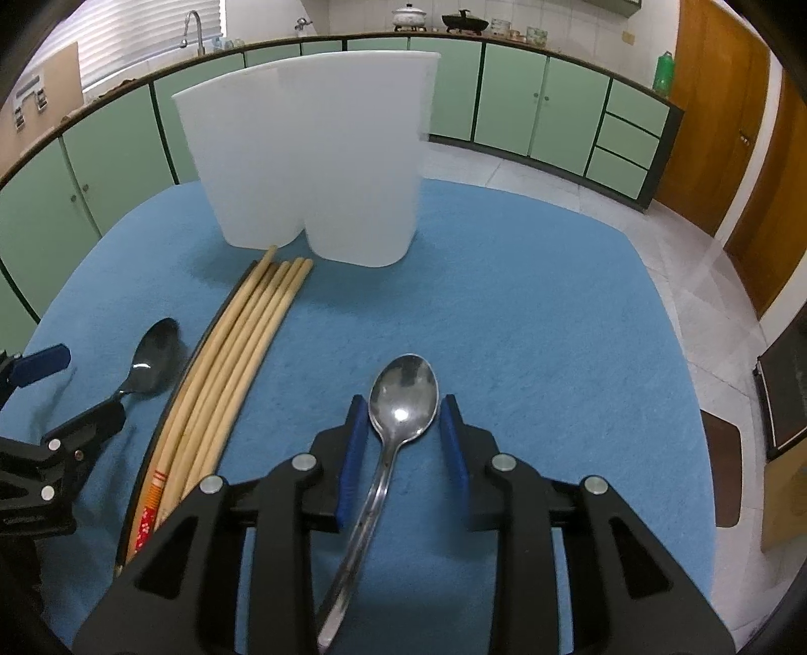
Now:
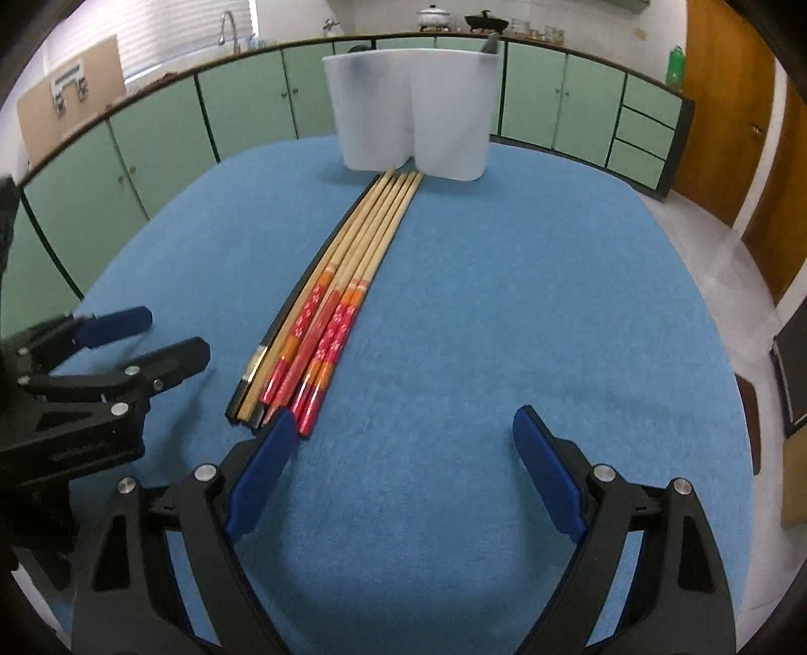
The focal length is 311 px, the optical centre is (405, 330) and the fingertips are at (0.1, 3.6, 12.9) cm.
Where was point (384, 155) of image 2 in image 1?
[272, 223]
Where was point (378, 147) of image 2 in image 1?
[263, 212]
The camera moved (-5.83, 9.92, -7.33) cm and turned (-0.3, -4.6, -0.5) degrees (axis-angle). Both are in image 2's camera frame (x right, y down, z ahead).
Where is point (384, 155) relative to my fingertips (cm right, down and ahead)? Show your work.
Match in image 1: (272, 223)
Lens distortion: too large to triangulate
Estimated depth ≈ 25.2 cm
Right of the camera ≈ -1.9 cm
Down from the camera ≈ -16.1 cm
From the fingertips = (right, down, depth) - fingertips = (-1.9, -16.1, 25.2) - (0.1, 3.6, 12.9) = (-2.0, -19.7, 12.3) cm
Between the fingers? no
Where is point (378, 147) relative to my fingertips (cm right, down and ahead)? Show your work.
Match in image 1: (263, 212)
Lens distortion: too large to triangulate
Estimated depth ≈ 24.6 cm
Right of the camera ≈ -2.5 cm
Down from the camera ≈ -16.6 cm
From the fingertips = (right, down, depth) - fingertips = (-2.5, -16.6, 24.6) - (0.1, 3.6, 12.9) = (-2.6, -20.2, 11.7) cm
Between the fingers? no
